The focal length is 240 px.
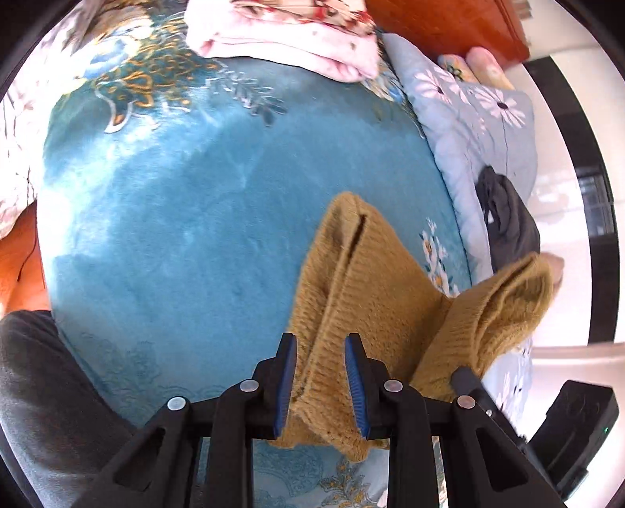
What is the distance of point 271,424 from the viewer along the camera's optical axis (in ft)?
0.186

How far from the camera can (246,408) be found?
0.195 ft

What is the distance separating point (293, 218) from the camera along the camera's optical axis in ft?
0.784

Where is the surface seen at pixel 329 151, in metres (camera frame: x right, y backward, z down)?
(0.021, -0.286, -0.130)

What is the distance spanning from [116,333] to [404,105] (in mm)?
633

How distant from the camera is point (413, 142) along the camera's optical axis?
43.3 cm

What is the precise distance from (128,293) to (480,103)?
1084 mm

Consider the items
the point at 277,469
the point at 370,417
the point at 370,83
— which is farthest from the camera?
the point at 370,83

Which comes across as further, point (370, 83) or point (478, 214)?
point (478, 214)

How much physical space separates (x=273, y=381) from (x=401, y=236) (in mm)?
317

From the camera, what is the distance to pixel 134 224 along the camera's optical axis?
0.152m

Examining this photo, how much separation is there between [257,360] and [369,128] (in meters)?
0.367

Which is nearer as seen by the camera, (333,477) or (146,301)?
(146,301)

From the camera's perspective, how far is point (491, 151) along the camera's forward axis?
628 millimetres

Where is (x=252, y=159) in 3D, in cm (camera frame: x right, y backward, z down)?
(-5.9, -22.2, -9.4)

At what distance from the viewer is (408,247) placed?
35.2cm

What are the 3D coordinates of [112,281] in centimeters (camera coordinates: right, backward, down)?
(-15.3, -13.8, 1.7)

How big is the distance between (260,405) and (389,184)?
0.352m

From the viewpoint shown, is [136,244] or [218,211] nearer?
[136,244]

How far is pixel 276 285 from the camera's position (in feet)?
0.709

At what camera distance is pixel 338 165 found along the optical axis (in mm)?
290

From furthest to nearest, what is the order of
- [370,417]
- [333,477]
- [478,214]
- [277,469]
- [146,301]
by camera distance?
[478,214] > [333,477] > [277,469] > [146,301] > [370,417]

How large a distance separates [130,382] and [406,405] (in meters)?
0.195
